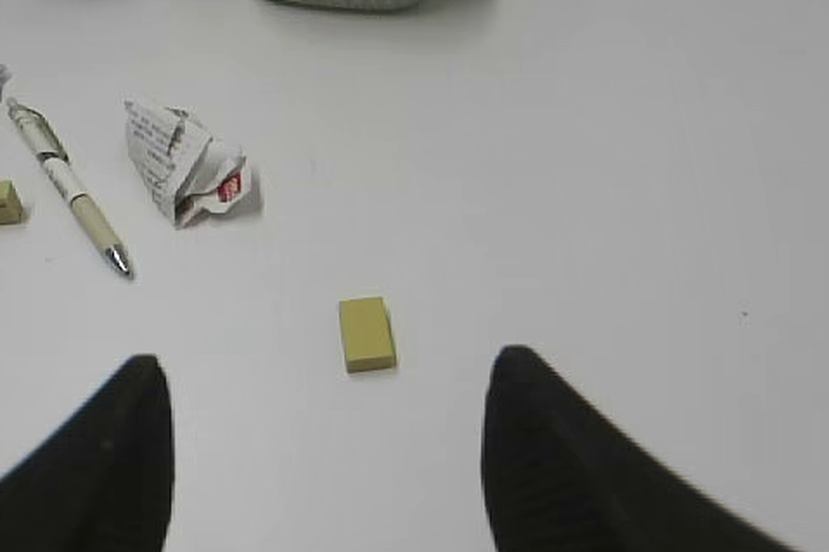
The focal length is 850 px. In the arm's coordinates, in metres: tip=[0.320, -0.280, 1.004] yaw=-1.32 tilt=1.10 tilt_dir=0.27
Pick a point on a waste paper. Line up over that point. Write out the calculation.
Waste paper: at (184, 163)
Where the gripper would land: below the image
Gap right in the image ≈ -0.076 m
Gap up in the image ≈ 0.237 m
Image right, in the arm's axes = (cos(yaw), sin(yaw)) = (cos(-1.32), sin(-1.32)) = (0.248, -0.969)
Image up, in the arm's axes = (-sin(yaw), cos(yaw)) = (0.969, 0.248)
Move = gap right × image right + gap up × image up = -0.076 × (0.248, -0.969) + 0.237 × (0.969, 0.248) = (0.211, 0.132) m
New position = tip + move = (0.320, -0.280) + (0.211, 0.132) = (0.531, -0.148) m
Length of the move = √(0.211² + 0.132²) = 0.249 m
Lined up before moving (within 0.02 m)? 0.249 ≥ 0.02, so no
